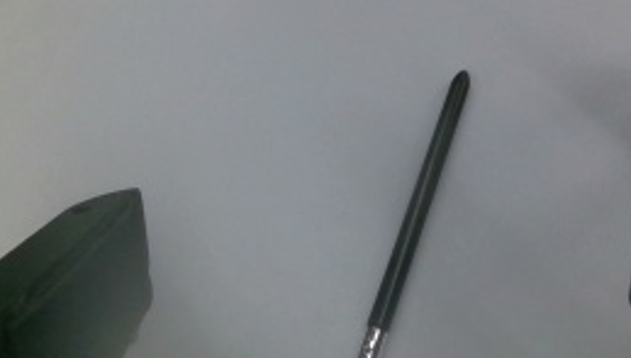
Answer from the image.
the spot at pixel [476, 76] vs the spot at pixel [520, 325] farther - The spot at pixel [476, 76].
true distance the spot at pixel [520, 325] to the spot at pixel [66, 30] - 23.0 centimeters.
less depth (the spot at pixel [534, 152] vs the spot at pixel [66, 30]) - The spot at pixel [534, 152].
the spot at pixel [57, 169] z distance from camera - 22.1 centimeters.
